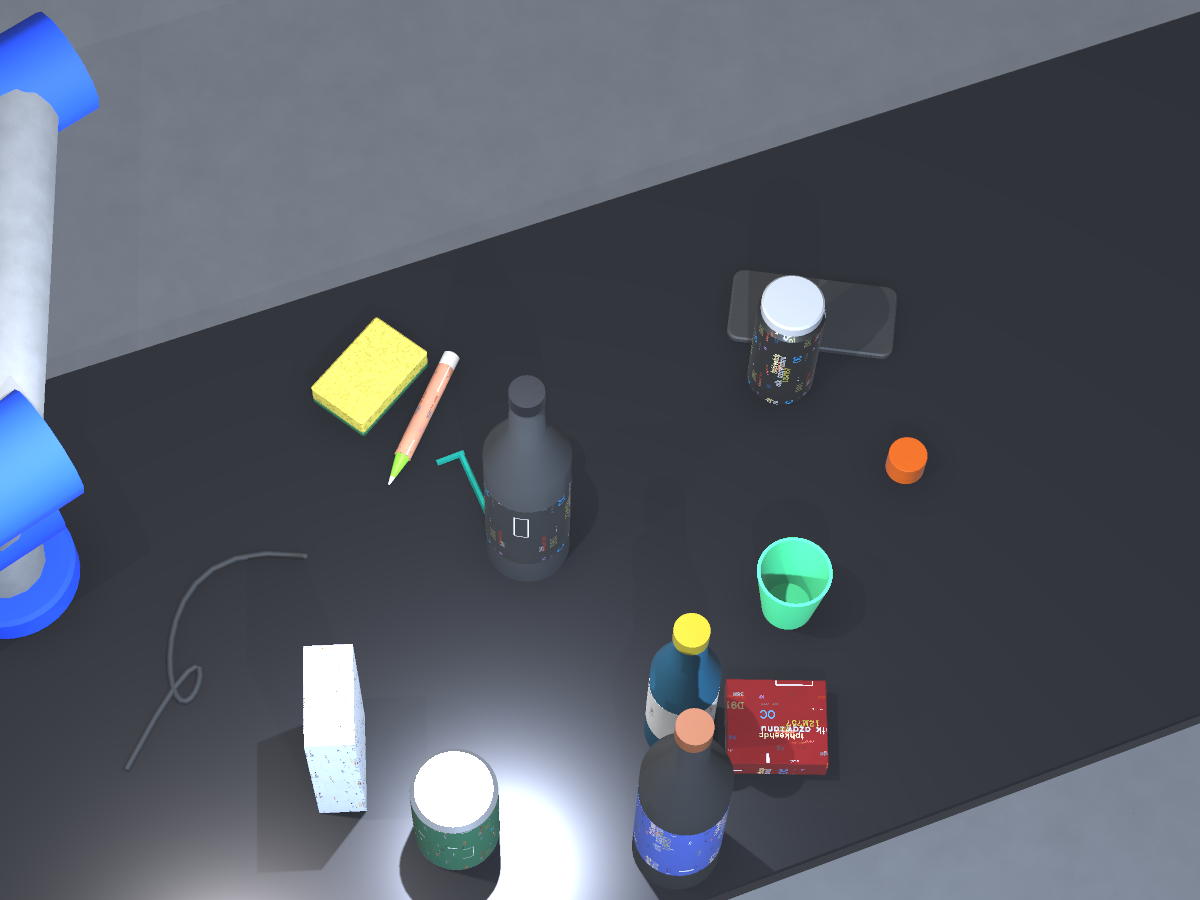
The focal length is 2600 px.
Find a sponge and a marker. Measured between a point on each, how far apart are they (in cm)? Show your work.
Sponge: pixel (369, 376), depth ≈ 241.7 cm
Marker: pixel (424, 412), depth ≈ 241.5 cm
Difference across the image ≈ 6.1 cm
Depth difference = 241.7 - 241.5 = 0.2 cm
Distance = √(difference across the image² + depth difference²) = √(6.1² + 0.2²) = 6.1 cm
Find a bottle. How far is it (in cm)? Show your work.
Position in the image: (682, 677)
Edge pixels: (649, 677), (719, 685)
Size in pixels = √((719 - 649)² + (685 - 677)²) = 70 px
True size ≈ 5.9 cm
Distance = focal length · true size / size in pixels = 2600 · 5.9 / 70 = 219.1 cm
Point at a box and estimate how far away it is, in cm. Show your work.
Position in the image: (776, 726)
Edge pixels: (725, 727), (826, 727)
Size in pixels = 826 - 725 = 101 px
True size ≈ 8.8 cm
Distance = focal length · true size / size in pixels = 2600 · 8.8 / 101 = 226.5 cm
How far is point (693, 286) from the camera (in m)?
2.499
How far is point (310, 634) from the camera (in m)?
2.332
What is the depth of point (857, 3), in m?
3.469
